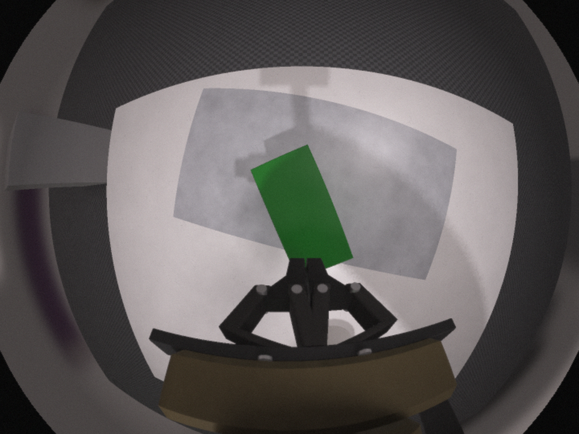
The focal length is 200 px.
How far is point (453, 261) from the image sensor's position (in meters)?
0.23

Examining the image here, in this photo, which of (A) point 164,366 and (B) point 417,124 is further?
(A) point 164,366

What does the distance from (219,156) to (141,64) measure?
2216 mm

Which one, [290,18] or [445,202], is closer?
[445,202]

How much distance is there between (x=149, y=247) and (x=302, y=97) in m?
0.34

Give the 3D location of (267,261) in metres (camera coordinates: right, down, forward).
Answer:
(-0.030, 0.060, 0.263)

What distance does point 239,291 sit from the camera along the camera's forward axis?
0.898 ft

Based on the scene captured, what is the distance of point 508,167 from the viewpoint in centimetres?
19.8

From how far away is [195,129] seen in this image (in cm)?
25.1

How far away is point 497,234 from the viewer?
0.710ft

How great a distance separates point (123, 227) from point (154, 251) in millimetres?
97

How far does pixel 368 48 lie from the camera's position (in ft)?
3.24

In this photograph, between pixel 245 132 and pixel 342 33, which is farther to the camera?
pixel 342 33

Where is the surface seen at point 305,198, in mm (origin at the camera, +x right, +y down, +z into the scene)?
(12, -14, 149)

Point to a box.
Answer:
(301, 208)

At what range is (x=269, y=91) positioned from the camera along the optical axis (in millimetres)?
234

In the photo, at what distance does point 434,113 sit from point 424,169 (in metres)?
0.09

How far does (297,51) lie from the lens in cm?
104.9
